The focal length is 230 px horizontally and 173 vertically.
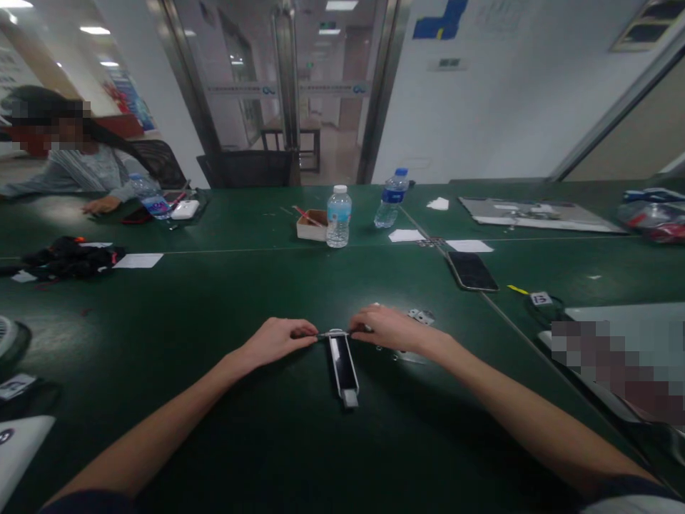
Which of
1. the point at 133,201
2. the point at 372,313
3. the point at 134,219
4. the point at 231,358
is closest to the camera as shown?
the point at 231,358

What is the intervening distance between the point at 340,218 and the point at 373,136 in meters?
2.526

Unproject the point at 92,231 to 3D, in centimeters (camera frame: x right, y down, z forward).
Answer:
(-88.7, -12.0, 68.6)

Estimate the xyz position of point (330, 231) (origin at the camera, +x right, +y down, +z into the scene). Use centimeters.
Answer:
(-3.9, -9.8, 65.1)

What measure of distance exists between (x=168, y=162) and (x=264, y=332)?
1.675 meters

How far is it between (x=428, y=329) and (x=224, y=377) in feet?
0.916

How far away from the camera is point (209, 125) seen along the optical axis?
7.155 feet

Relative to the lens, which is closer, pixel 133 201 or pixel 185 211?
pixel 185 211

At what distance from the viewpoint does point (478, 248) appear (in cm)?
70.3

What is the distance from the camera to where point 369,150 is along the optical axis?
2637mm

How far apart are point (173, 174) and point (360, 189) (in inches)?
48.14

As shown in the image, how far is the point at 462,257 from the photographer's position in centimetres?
65.4

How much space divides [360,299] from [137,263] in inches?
23.86

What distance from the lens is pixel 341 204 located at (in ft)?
1.844

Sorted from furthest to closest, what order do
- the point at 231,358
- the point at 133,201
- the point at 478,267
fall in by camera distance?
the point at 133,201
the point at 478,267
the point at 231,358

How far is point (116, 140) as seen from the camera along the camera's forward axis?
3.231 feet

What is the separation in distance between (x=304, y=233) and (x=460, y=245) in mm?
460

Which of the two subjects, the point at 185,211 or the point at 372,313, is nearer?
the point at 372,313

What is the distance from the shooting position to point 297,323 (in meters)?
0.355

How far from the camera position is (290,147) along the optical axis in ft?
7.872

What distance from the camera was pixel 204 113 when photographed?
208.4 cm

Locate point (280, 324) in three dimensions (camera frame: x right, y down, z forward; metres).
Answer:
(-0.097, 0.139, 0.335)

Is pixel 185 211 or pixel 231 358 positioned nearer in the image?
pixel 231 358
